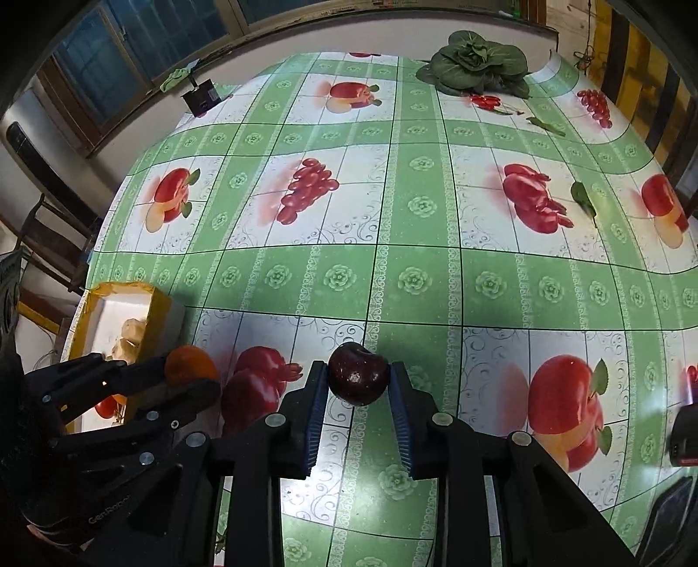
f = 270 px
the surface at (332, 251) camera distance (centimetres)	19.9
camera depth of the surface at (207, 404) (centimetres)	12.8
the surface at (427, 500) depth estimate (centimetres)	11.9
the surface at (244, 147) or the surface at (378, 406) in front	surface at (378, 406)
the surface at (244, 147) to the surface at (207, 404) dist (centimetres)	29.8
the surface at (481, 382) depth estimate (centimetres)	14.3
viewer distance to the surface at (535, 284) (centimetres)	15.9
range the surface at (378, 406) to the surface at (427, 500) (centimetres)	6.7
